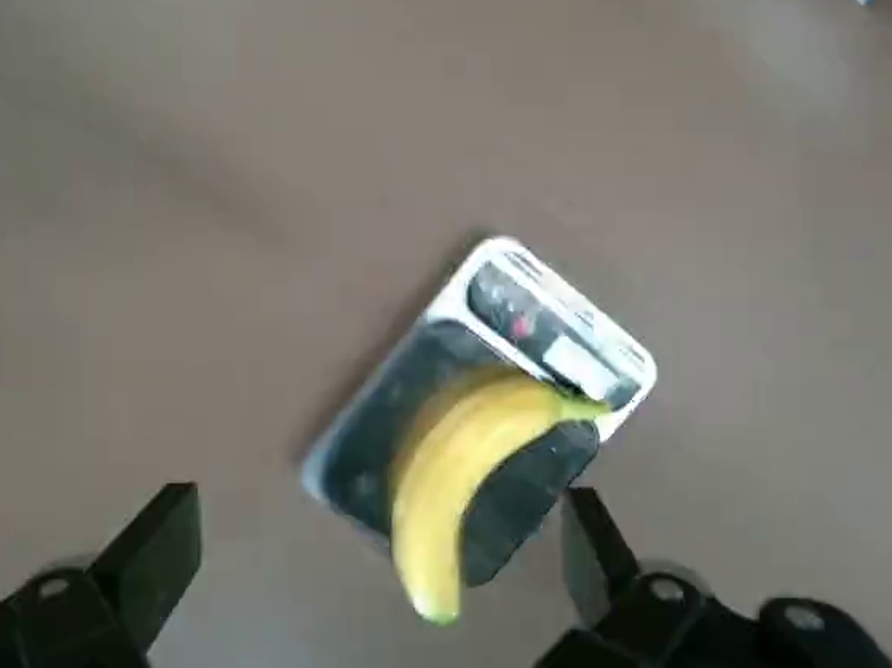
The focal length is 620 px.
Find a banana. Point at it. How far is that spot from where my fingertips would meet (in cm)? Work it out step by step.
Where the fingertips would meet: at (384, 495), depth ≈ 15.6 cm
Banana: at (484, 416), depth ≈ 34.2 cm
Forward = object depth − fingertip depth = 34.2 − 15.6 = 18.6 cm
Right of the fingertips ≈ 4.5 cm
Down from the fingertips ≈ 1.7 cm
Total distance = √(forward² + right² + down²) = √(18.6² + 4.5² + 1.7²) = 19.2 cm
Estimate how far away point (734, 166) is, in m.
0.391
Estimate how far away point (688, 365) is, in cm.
41.6
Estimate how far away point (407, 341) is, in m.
0.372
